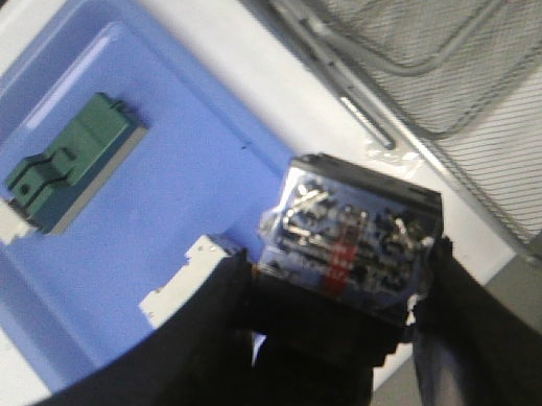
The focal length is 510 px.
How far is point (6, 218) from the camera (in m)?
0.412
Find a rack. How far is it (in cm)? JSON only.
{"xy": [501, 70], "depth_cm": 38.8}
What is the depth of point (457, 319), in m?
0.088
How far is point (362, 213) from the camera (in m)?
0.105
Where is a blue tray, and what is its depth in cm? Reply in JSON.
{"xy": [179, 153], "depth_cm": 43.2}
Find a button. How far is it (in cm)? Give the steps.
Location: (350, 242)
Opposite edges: (278, 204), (424, 262)
Size in pixels = √((424 - 278)² + (262 - 204)²) = 157 px
True size ≈ 3.3 cm
Depth = focal length · true size / size in pixels = 510 · 3.3 / 157 = 10.7 cm
